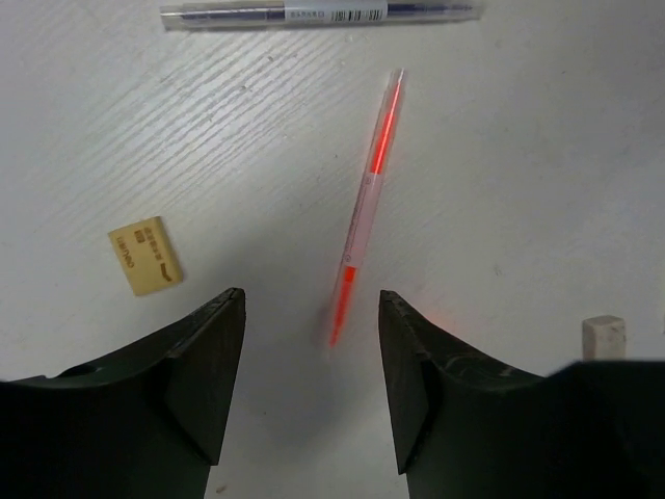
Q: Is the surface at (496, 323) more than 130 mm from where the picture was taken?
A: Yes
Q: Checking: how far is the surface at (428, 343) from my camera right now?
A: 9.3 cm
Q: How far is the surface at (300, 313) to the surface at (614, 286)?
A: 19.6 cm
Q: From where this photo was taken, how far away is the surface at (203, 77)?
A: 18.7 cm
